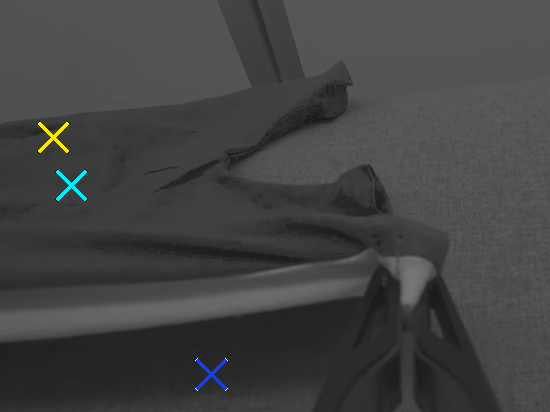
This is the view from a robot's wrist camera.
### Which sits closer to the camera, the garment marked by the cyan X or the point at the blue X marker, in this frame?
The point at the blue X marker.

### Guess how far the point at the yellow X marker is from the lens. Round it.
0.32 metres.

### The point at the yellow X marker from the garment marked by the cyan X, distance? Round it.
0.05 metres.

